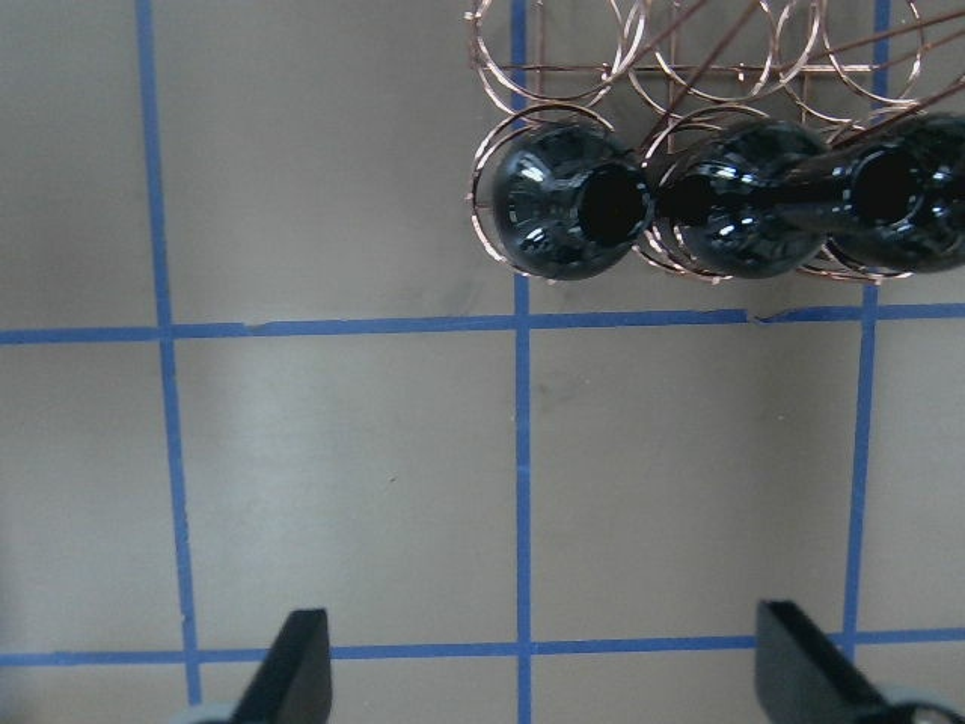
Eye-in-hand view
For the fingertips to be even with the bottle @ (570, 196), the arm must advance 7 centimetres.
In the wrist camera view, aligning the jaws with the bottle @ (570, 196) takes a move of 1 centimetre right and 11 centimetres up.
